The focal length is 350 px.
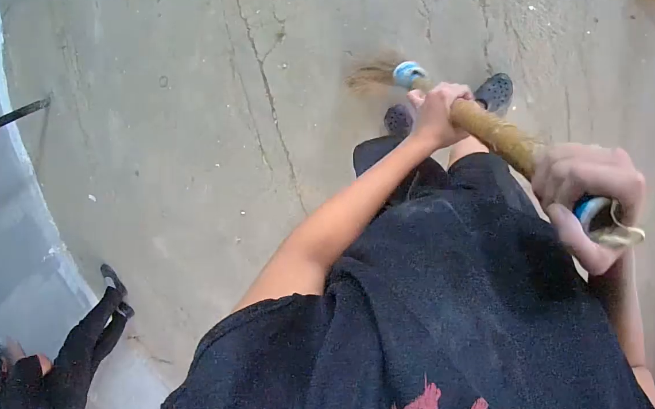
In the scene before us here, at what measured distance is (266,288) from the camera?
12.00 inches

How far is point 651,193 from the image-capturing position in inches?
39.70

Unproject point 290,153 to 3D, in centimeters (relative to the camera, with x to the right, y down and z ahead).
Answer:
(-14.3, -19.1, 131.2)

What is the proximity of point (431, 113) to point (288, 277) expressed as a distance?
26.9 cm

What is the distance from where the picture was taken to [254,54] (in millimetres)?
1193

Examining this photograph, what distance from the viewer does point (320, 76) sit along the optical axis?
3.808ft

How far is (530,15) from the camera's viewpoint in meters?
0.89

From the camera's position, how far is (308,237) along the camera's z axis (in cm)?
33.9

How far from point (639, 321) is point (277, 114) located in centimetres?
123.0

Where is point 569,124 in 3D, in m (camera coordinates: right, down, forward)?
(0.829, -0.294, 0.996)

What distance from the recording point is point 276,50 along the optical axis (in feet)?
3.84

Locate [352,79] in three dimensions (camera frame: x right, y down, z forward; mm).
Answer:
(73, -425, 1146)

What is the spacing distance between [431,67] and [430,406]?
3.679ft

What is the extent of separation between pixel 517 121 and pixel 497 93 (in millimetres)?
136

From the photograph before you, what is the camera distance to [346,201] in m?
0.36

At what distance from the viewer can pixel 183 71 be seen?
1300 mm
